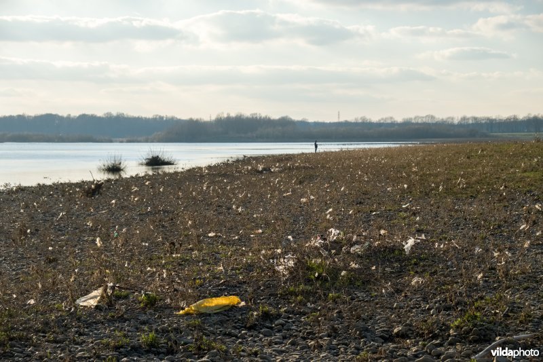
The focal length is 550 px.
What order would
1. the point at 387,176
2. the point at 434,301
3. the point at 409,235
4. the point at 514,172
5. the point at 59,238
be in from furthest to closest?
the point at 387,176 → the point at 514,172 → the point at 59,238 → the point at 409,235 → the point at 434,301

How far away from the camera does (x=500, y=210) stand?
53.5 ft

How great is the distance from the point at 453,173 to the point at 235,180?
13.4m

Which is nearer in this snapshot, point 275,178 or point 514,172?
point 514,172

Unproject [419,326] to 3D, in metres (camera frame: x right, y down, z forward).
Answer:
(2.11, 2.07, 7.79)

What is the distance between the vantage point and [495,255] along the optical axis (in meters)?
10.8

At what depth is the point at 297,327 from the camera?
8.04 metres

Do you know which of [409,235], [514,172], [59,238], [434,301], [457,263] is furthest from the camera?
[514,172]

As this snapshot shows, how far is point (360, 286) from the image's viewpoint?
9.63 meters

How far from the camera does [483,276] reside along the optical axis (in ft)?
31.7

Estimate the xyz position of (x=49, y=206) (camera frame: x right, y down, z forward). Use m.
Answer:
(-9.77, 1.13, 23.98)

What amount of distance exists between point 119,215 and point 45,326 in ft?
42.1

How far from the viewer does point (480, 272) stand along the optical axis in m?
9.86

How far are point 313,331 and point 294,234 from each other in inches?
270

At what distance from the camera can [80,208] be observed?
2331 cm

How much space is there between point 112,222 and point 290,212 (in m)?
6.18

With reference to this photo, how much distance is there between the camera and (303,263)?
10.2 m

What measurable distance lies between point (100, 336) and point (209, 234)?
7343 mm

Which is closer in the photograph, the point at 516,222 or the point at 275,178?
the point at 516,222

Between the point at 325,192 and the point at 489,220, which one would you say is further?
the point at 325,192

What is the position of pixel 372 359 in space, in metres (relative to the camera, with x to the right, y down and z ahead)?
(1.26, 2.23, 6.82)

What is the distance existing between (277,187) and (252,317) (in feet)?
60.9

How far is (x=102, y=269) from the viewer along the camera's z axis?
10.8m
